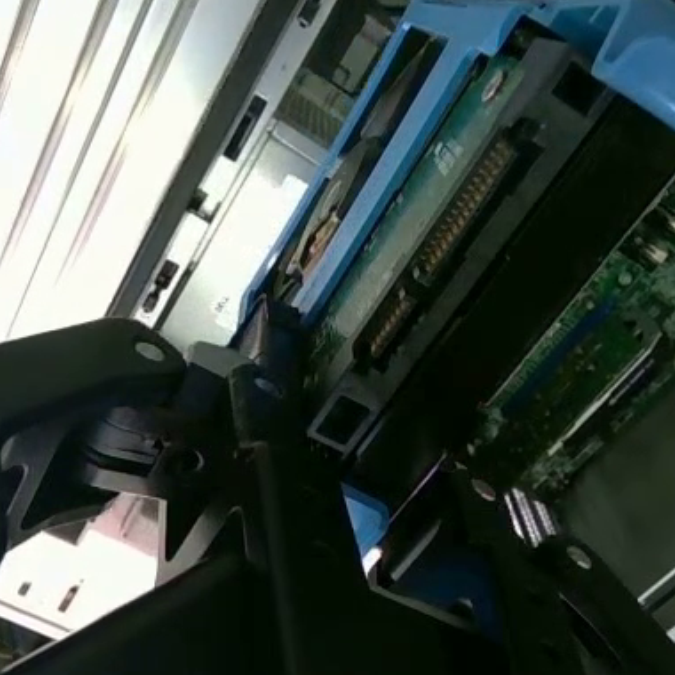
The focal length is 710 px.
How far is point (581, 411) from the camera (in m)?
0.432
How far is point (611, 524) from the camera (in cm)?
47.7
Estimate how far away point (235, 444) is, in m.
0.113
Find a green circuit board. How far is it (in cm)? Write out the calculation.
Position in the image: (416, 210)
Edge pixels: (306, 386), (515, 60)
Span in pixels = sqrt((515 - 306)^2 + (386 - 60)^2) = 387 px
Physical span ≈ 6.9 cm
Distance from the camera = focal length * physical span / span in pixels = 710 * 6.9 / 387 = 12.7 cm
